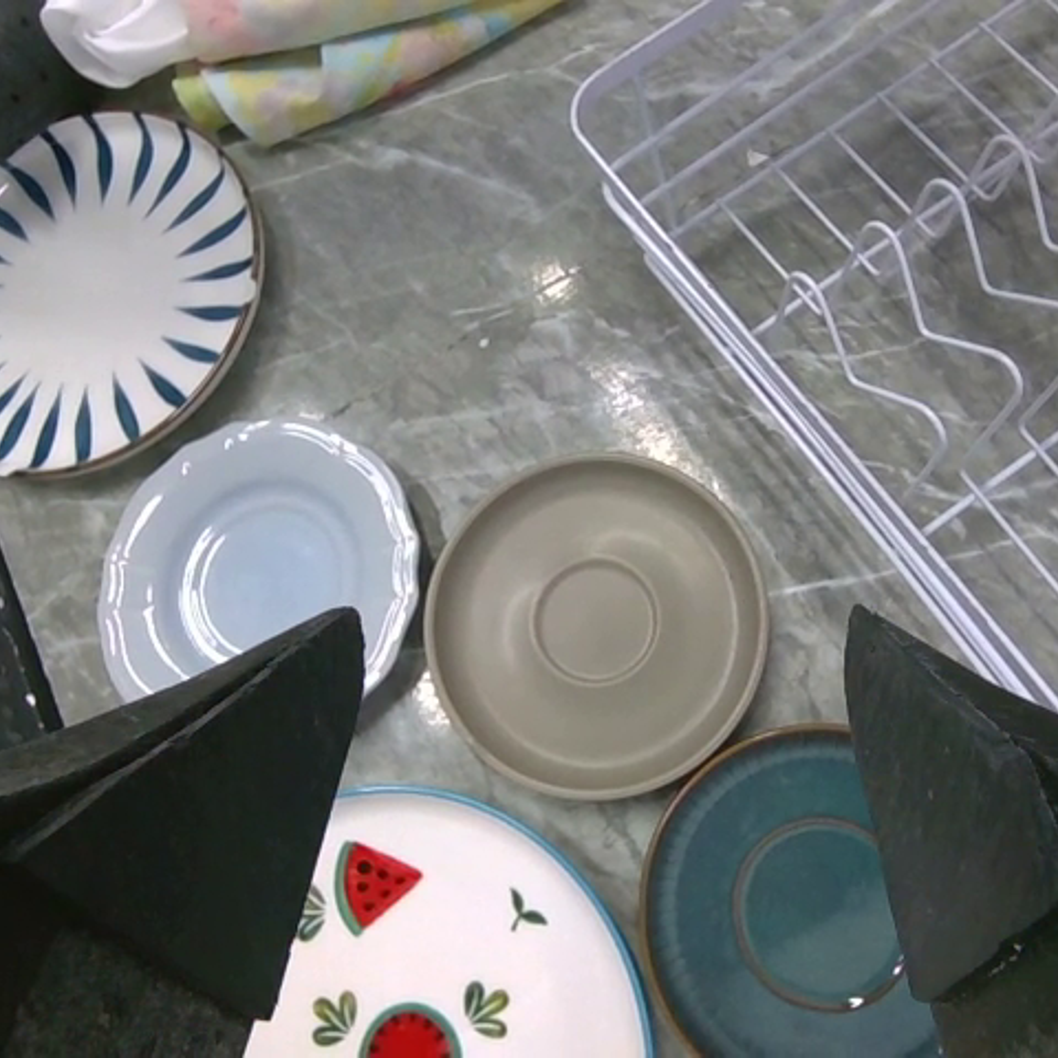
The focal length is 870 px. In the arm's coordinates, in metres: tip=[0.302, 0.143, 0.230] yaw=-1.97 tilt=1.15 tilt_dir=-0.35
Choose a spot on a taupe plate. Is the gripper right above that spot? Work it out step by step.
Taupe plate: at (600, 616)
Going straight down, the gripper lands at: (683, 708)
Gap right in the image ≈ -0.035 m
Gap up in the image ≈ 0.039 m
Image right, in the arm's axes = (cos(yaw), sin(yaw)) = (cos(-1.97), sin(-1.97)) = (-0.389, -0.921)
Image up, in the arm's axes = (-sin(yaw), cos(yaw)) = (0.921, -0.389)
Move = gap right * image right + gap up * image up = -0.035 * (-0.389, -0.921) + 0.039 * (0.921, -0.389) = (0.050, 0.017) m
Target = tip + move = (0.302, 0.143) + (0.050, 0.017) = (0.352, 0.160) m
Distance to move = sqrt(0.050^2 + 0.017^2) = 0.053 m
Lined up (within 0.02 m)? 0.053 >= 0.02, so no
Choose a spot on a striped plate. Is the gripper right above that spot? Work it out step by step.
Striped plate: at (87, 270)
Going straight down, the gripper lands at: (683, 708)
Gap right in the image ≈ -0.305 m
Gap up in the image ≈ 0.222 m
Image right, in the arm's axes = (cos(yaw), sin(yaw)) = (cos(-1.97), sin(-1.97)) = (-0.389, -0.921)
Image up, in the arm's axes = (-sin(yaw), cos(yaw)) = (0.921, -0.389)
Move = gap right * image right + gap up * image up = -0.305 * (-0.389, -0.921) + 0.222 * (0.921, -0.389) = (0.323, 0.195) m
Target = tip + move = (0.302, 0.143) + (0.323, 0.195) = (0.625, 0.338) m
Distance to move = sqrt(0.323^2 + 0.195^2) = 0.377 m
Lined up (within 0.02 m)? 0.377 >= 0.02, so no
